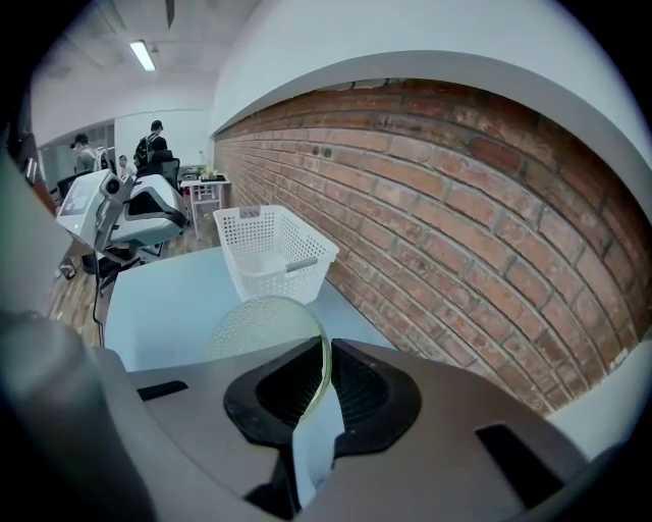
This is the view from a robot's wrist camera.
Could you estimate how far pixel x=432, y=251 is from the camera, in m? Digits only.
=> 0.31
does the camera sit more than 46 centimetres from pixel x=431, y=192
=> no
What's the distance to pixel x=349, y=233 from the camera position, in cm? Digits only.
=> 49
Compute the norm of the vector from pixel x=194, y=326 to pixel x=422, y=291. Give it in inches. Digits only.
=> 24
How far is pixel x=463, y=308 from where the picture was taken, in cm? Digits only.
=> 28
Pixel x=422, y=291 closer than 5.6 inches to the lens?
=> no
